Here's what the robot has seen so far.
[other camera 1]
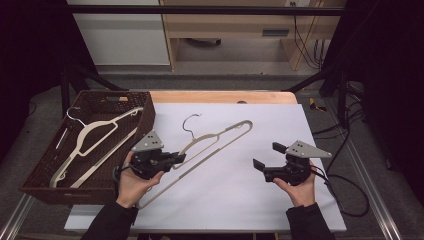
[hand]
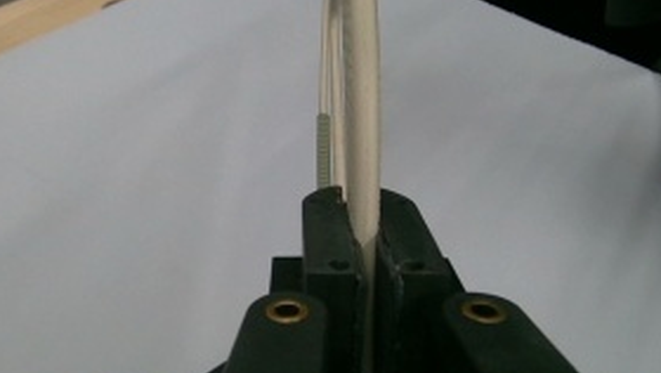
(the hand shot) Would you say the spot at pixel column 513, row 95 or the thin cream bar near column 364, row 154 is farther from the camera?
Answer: The spot at pixel column 513, row 95.
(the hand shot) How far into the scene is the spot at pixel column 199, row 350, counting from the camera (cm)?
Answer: 25.7 cm.
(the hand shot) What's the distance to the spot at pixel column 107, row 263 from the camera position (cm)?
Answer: 28.3 cm.
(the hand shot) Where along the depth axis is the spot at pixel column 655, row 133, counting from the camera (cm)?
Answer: 42.3 cm.
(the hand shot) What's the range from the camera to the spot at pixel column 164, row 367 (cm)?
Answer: 24.9 cm.
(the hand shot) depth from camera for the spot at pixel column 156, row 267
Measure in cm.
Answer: 28.5 cm.
